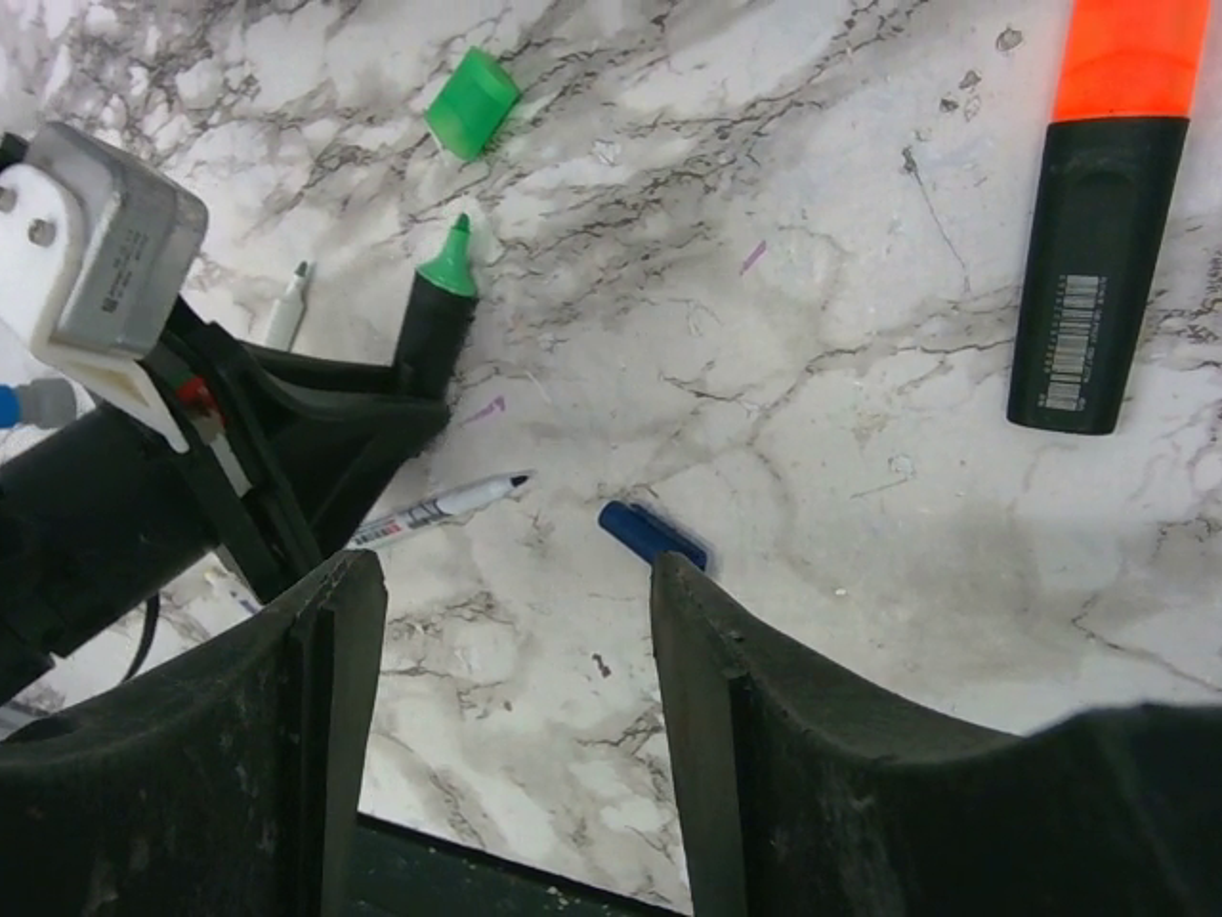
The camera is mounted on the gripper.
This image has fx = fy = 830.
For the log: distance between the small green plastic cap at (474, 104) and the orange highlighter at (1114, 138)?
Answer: 20 centimetres
